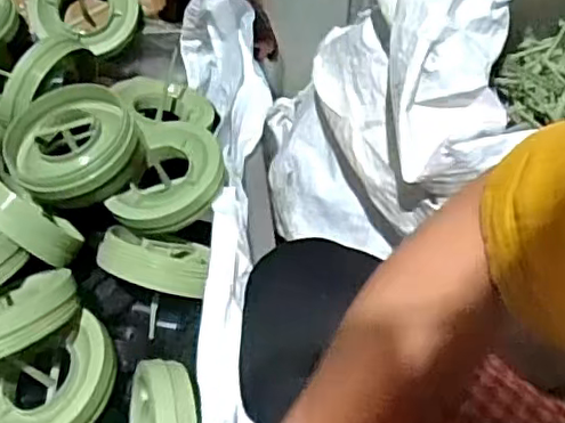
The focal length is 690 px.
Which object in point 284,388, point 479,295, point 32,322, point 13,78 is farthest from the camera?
point 13,78

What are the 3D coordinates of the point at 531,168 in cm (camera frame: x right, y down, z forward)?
(11.5, -2.0, 31.9)

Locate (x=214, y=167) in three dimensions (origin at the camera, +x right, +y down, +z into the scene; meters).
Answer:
(-0.072, -0.047, 0.726)

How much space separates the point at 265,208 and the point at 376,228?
0.373 feet

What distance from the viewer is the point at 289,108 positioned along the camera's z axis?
953 mm

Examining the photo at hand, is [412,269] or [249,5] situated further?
[249,5]

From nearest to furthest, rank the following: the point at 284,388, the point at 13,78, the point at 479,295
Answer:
the point at 479,295, the point at 284,388, the point at 13,78

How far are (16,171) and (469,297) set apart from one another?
1.682ft

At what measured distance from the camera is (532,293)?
309 mm

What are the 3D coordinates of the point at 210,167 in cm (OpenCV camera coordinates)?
(-7.5, -4.8, 72.8)

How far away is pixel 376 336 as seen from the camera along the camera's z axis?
0.35 metres

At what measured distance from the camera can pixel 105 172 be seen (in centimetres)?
71.5

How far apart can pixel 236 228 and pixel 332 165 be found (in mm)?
146

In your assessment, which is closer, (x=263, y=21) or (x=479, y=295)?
(x=479, y=295)

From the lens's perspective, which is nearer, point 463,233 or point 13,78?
point 463,233

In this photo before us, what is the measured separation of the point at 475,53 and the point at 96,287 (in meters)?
0.46

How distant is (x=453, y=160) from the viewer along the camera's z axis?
53.3 centimetres

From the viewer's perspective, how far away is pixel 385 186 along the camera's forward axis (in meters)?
0.63

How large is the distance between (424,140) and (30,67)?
468 millimetres

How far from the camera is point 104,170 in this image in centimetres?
71.2

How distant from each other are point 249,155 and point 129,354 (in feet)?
0.76

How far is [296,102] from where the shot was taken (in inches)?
37.43

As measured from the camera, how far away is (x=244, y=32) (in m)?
0.83
